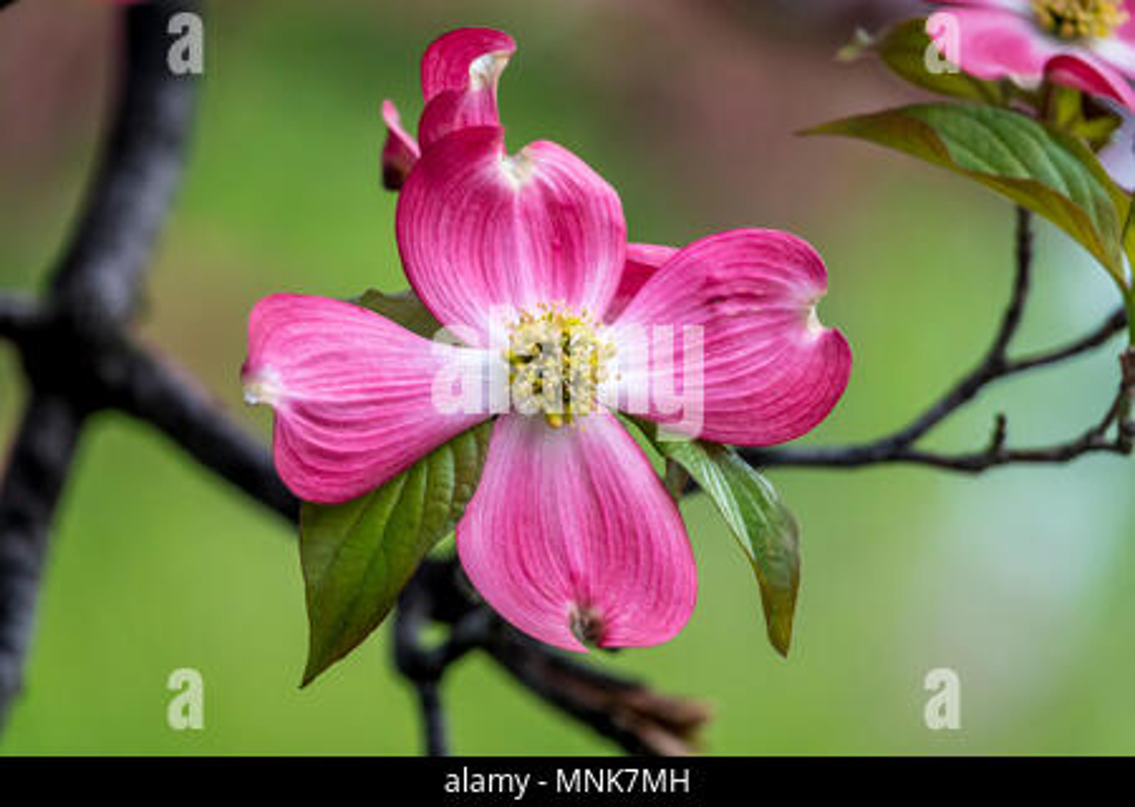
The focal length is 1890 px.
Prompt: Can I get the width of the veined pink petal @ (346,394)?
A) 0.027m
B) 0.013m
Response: A)

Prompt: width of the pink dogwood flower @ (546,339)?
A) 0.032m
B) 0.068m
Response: B)

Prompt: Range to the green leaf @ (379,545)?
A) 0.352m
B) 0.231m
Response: B)

